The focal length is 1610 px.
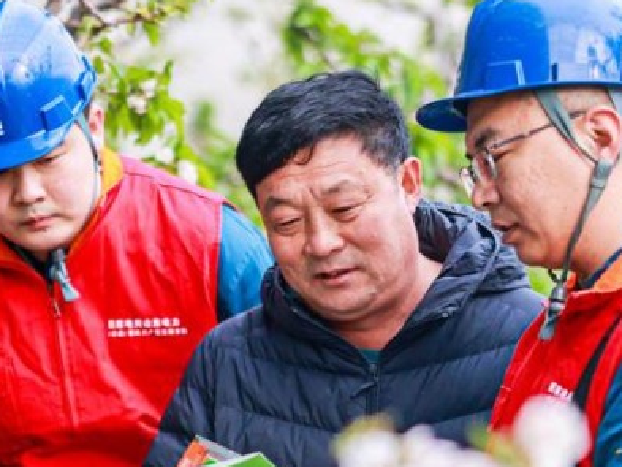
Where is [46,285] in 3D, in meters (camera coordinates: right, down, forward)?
(-0.49, 0.10, 2.94)

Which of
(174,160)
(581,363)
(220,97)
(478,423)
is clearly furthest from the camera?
(220,97)

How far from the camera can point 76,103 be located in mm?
2862

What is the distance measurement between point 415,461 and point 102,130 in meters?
1.99

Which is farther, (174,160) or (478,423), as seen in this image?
(174,160)

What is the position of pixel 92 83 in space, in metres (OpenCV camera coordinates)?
(-0.40, -0.27, 2.94)

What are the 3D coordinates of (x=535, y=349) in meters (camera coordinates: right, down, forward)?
(0.30, 0.16, 2.20)

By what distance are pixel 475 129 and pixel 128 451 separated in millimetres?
1071

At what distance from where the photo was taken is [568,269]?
213cm

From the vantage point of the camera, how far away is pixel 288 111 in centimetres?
254

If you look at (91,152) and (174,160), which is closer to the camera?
(91,152)

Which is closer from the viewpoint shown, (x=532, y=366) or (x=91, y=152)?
(x=532, y=366)

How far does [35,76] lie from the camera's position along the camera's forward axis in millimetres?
2792

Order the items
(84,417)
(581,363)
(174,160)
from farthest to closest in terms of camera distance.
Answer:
(174,160)
(84,417)
(581,363)

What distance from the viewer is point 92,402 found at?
9.46 ft

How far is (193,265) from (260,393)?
1.62 feet

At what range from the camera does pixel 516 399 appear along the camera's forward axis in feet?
7.18

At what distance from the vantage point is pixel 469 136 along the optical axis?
2.20 m

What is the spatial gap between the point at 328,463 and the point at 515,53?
0.72m

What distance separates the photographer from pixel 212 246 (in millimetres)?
3012

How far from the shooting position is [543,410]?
1.12 metres

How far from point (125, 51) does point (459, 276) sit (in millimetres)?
8144

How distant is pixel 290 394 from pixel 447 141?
10.9 ft
